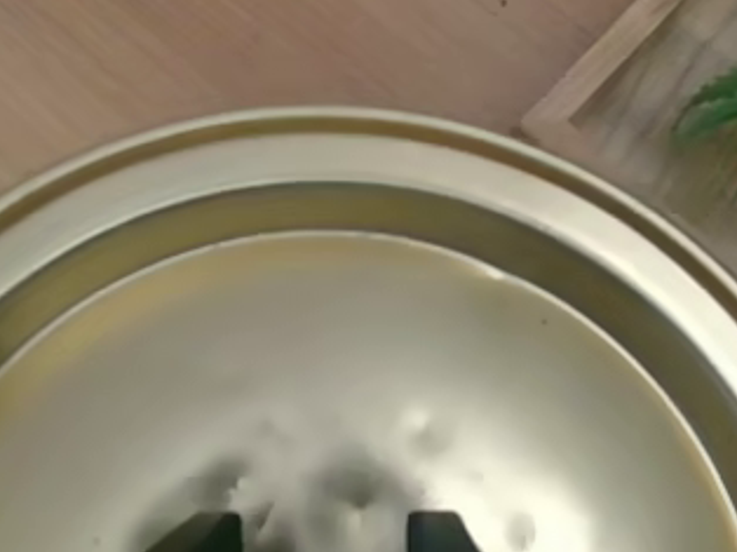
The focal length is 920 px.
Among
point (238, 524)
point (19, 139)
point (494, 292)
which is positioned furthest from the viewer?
point (19, 139)

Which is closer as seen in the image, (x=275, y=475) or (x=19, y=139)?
(x=275, y=475)

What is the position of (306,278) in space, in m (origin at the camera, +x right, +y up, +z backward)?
(-0.010, -0.001, -0.148)

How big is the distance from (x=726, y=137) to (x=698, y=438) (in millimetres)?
109

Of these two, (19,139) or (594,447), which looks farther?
(19,139)

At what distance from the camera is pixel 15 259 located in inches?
5.59

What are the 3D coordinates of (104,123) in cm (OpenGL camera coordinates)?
(-6.7, 3.9, -23.9)

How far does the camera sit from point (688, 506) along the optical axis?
0.138 meters

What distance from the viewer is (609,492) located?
13.9cm

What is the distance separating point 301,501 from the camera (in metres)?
0.140

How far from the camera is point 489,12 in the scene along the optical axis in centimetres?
24.4

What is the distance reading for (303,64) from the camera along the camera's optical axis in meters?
0.242

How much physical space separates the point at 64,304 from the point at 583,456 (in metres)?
0.085

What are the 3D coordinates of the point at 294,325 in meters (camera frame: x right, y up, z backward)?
(-0.012, -0.008, -0.146)

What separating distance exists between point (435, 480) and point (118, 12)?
0.166 m

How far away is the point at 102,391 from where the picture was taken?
14.4 centimetres

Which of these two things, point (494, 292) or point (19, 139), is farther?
point (19, 139)

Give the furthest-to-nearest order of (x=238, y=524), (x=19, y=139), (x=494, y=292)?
1. (x=19, y=139)
2. (x=494, y=292)
3. (x=238, y=524)

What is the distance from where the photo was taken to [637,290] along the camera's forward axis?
0.139m

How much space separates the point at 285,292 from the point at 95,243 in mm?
30

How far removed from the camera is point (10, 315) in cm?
14.3

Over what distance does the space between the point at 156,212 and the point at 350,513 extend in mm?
56

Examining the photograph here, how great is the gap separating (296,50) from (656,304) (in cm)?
13.7
